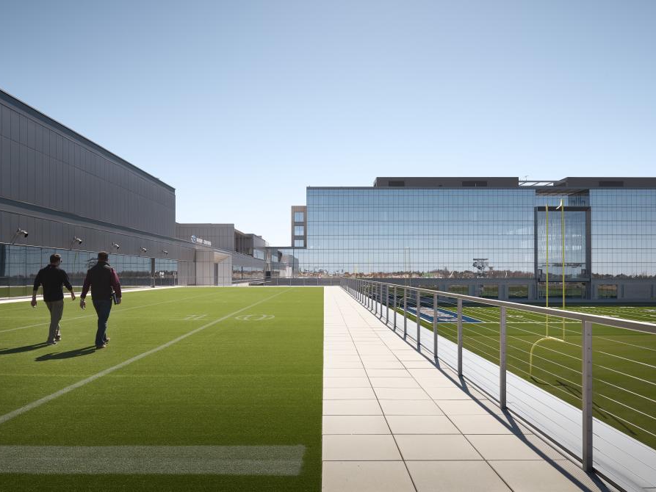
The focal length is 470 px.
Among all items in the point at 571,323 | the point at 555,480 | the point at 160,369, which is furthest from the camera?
the point at 571,323

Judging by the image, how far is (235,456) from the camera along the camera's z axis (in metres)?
4.17

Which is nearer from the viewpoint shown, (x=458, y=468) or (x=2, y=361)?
(x=458, y=468)

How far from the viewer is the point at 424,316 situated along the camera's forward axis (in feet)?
113

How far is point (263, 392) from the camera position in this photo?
20.7ft

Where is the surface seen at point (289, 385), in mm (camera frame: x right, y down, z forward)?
(-557, 1987, 6735)

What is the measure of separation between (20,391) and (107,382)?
3.51 ft

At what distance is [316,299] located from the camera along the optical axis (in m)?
30.1

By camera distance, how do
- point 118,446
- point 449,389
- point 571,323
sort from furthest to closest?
point 571,323
point 449,389
point 118,446

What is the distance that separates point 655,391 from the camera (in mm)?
13610

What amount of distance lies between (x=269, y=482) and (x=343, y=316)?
45.6 ft

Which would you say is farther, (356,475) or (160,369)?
(160,369)

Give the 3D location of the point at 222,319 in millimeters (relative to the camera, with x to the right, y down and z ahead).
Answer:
(-3691, 2570, 16545)

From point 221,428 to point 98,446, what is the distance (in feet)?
3.77

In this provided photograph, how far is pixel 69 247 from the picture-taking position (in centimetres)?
3512

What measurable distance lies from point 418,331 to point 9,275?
28014 mm

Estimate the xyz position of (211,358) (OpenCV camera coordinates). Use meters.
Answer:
(-2.18, 2.10, 8.78)

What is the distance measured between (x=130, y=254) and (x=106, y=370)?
135 ft

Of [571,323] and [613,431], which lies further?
[571,323]

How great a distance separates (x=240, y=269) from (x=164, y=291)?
3725 centimetres

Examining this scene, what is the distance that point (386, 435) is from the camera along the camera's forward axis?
4.69 m

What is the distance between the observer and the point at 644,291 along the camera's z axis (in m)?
79.1

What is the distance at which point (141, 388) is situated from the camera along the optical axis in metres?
6.49
